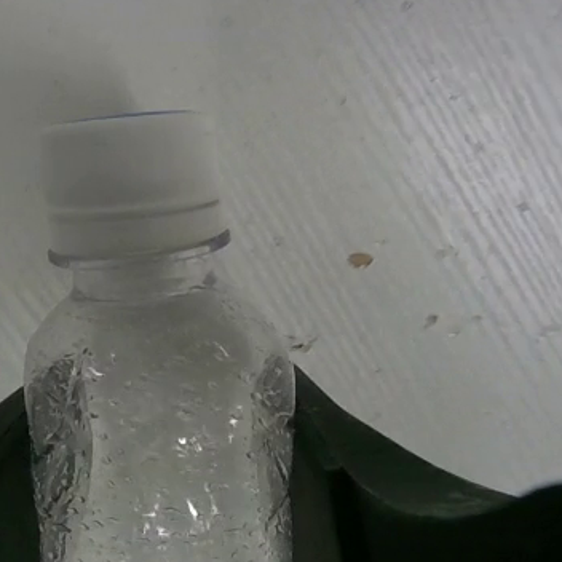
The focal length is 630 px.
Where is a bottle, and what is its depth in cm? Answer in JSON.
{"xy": [158, 375], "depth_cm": 10.5}
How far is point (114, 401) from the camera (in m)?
0.105
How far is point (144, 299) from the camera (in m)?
0.108
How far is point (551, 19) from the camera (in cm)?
13.6
